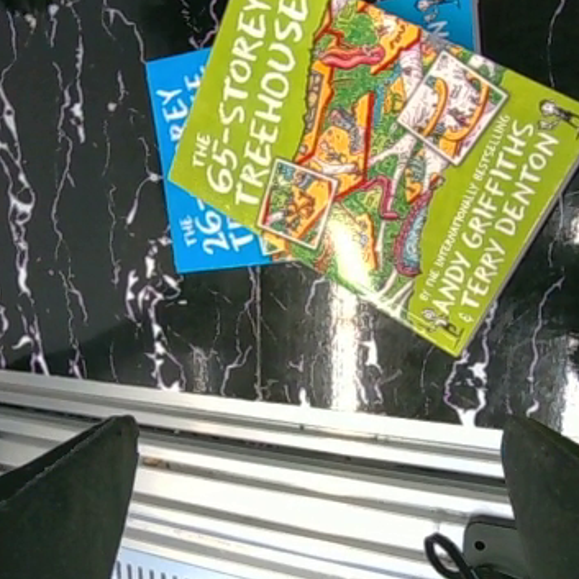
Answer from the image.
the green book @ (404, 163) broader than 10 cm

yep

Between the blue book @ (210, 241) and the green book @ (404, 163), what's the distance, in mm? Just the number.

138

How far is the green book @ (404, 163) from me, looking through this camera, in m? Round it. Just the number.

0.32

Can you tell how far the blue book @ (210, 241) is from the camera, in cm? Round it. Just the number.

40

